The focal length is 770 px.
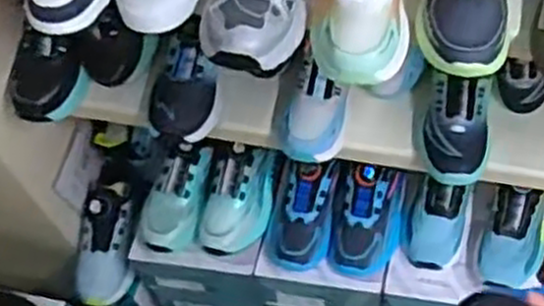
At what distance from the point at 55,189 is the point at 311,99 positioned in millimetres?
520

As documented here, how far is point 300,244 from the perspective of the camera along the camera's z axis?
1224 mm

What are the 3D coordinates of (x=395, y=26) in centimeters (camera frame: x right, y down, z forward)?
(12.4, -12.8, 76.6)

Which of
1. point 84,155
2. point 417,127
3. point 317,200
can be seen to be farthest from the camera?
point 84,155

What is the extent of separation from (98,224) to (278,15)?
2.396 feet

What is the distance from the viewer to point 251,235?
1.264 meters

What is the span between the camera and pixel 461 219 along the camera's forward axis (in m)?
1.201

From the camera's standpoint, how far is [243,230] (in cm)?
126.2

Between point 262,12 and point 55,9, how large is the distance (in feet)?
0.725

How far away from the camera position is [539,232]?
119.8 centimetres

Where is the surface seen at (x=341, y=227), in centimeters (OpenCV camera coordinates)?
(11.2, 11.9, 122.9)

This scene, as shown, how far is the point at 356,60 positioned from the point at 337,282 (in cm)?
57.4

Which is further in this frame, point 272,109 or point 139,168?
point 139,168

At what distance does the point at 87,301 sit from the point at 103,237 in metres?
0.109

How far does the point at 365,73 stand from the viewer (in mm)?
745

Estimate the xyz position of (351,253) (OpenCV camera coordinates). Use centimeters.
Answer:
(12.6, 15.8, 121.6)

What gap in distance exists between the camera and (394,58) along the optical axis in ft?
2.536

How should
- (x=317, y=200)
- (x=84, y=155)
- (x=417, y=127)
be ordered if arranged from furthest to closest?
(x=84, y=155)
(x=317, y=200)
(x=417, y=127)

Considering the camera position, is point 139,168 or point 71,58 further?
point 139,168

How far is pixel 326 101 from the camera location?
41.01 inches

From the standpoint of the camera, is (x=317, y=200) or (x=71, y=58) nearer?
(x=71, y=58)

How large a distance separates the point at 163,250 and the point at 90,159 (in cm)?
25.3

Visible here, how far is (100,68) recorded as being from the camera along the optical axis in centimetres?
111.9
